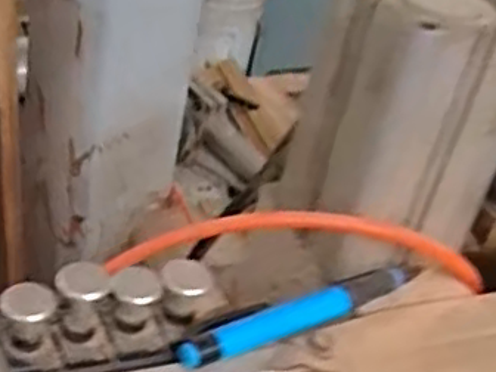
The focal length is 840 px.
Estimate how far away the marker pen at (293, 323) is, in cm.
33.9
